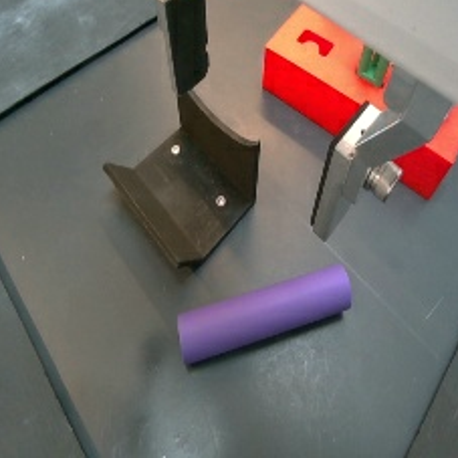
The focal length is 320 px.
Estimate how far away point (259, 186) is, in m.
0.357
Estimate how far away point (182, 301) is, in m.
0.298
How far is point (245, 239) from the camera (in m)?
0.327
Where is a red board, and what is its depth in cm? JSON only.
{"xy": [311, 63], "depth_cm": 37.4}
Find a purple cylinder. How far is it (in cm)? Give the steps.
Pixel: (208, 331)
Edges: (179, 341), (350, 284)
Size in the image = √((350 − 179)² + (341 − 284)²) = 180 px
Real size ≈ 14.9 cm
Depth = focal length × real size / size in the image = 320 × 14.9 / 180 = 26.5 cm
